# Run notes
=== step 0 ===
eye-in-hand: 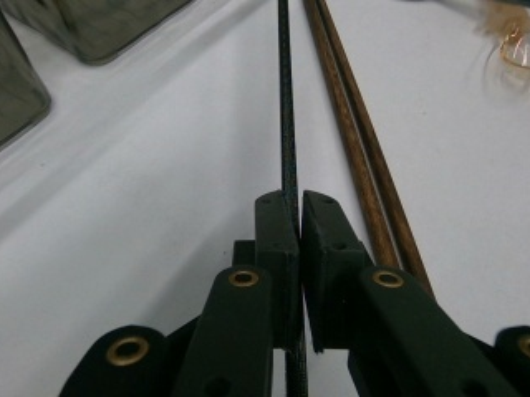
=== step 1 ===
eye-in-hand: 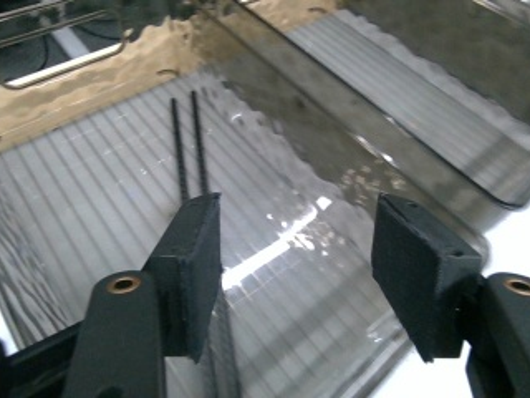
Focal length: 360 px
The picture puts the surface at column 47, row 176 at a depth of 0.233 meters.
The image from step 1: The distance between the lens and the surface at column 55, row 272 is 0.201 meters.
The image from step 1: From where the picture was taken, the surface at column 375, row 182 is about 0.180 meters away.
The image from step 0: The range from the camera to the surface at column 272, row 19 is 0.194 meters.
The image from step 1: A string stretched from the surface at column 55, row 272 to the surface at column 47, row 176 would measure 0.069 meters.
